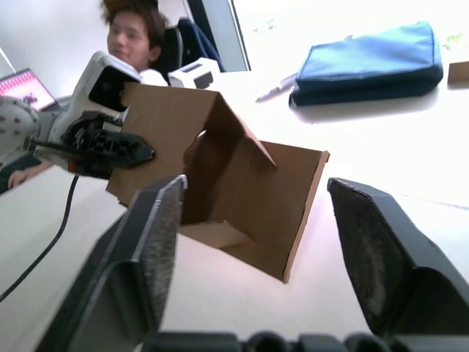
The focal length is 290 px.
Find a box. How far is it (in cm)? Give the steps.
Position in the image: (225, 155)
Opposite edges: (122, 127), (308, 214)
Size in the image = √((308 − 122)² + (214 − 127)²) = 205 px
True size ≈ 17.9 cm
Depth = focal length × true size / size in the image = 290 × 17.9 / 205 = 25.3 cm
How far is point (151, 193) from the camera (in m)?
0.079
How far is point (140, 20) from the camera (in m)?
0.909
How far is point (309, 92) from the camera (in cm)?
49.7
